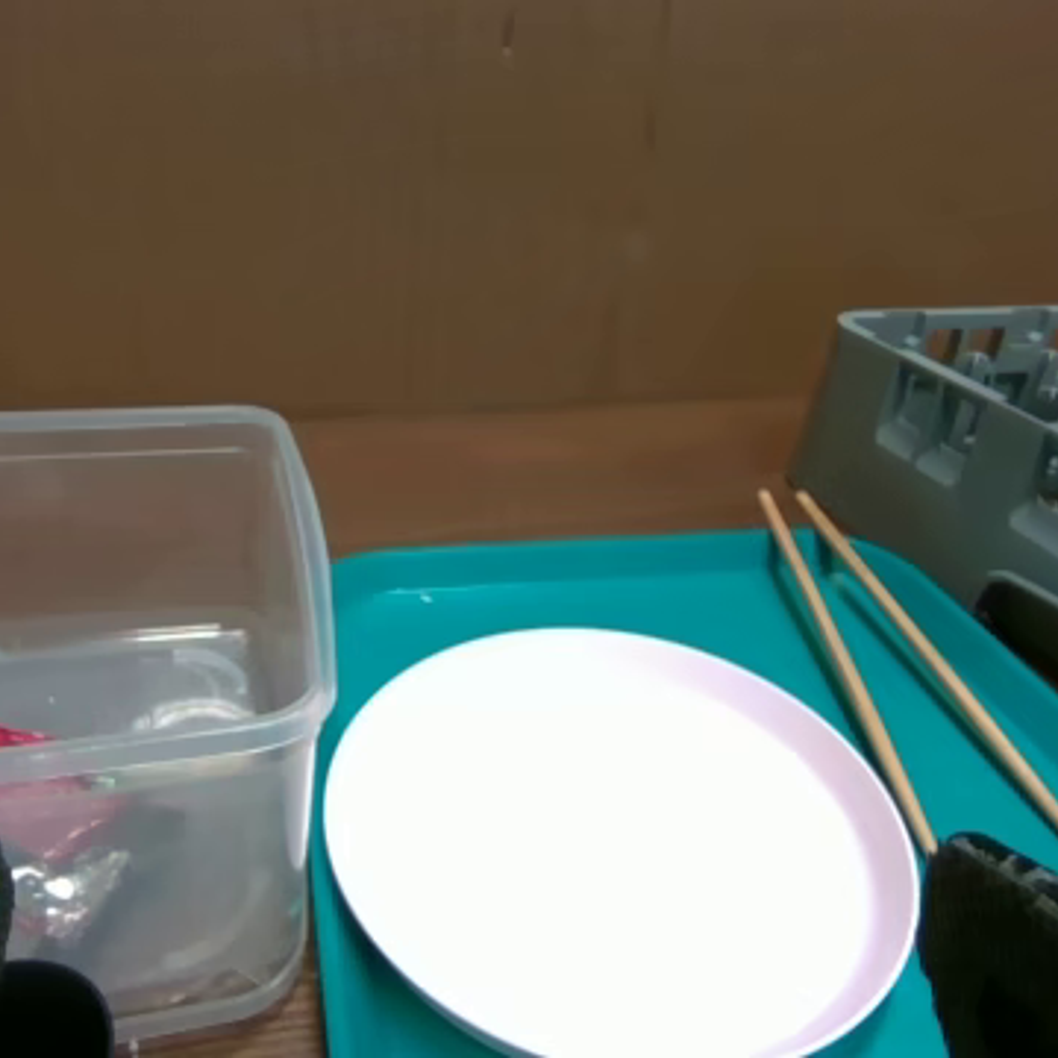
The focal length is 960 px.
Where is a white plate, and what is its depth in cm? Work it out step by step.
Location: (627, 871)
Edges: (327, 843), (906, 843)
Size in the image = 906 - 327 = 579 px
True size ≈ 18.6 cm
Depth = focal length × true size / size in the image = 960 × 18.6 / 579 = 30.8 cm
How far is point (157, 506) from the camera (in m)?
0.363
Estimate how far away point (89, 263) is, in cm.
54.1
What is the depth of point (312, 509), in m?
0.289
